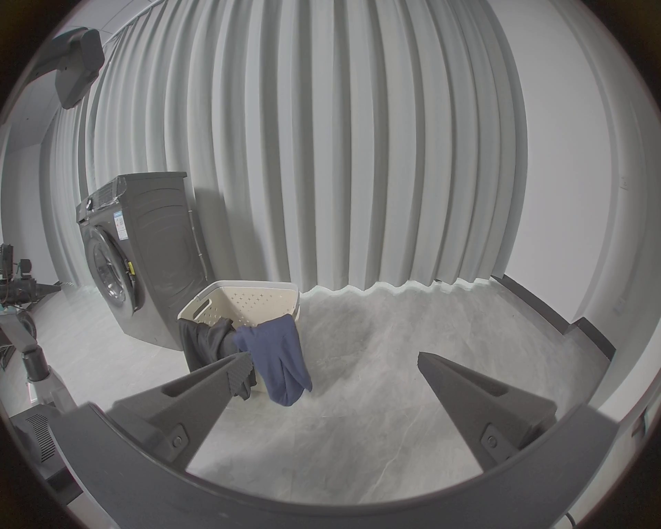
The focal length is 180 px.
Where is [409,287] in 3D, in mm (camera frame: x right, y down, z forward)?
(571, 171, 1233)

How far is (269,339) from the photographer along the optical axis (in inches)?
15.68

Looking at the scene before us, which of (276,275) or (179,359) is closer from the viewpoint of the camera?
(179,359)

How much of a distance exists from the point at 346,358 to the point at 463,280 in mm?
1156

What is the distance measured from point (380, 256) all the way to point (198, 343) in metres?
1.05

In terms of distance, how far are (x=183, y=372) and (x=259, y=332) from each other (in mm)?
621

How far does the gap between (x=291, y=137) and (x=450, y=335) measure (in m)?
1.30

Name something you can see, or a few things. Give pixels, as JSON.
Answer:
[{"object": "plain white wall", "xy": [571, 172]}, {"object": "dark skirting board", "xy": [544, 309]}]

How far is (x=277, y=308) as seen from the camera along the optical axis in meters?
0.68

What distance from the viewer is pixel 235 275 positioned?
3.796 feet

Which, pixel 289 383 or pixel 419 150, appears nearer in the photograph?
pixel 289 383

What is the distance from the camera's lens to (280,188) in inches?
37.57

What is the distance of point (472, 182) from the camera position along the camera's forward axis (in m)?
0.87

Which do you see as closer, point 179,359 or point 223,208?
point 179,359

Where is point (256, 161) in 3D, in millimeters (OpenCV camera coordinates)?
(-403, -556, 851)

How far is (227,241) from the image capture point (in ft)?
3.53

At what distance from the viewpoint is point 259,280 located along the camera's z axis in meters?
1.20

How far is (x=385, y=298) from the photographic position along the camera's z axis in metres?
1.13
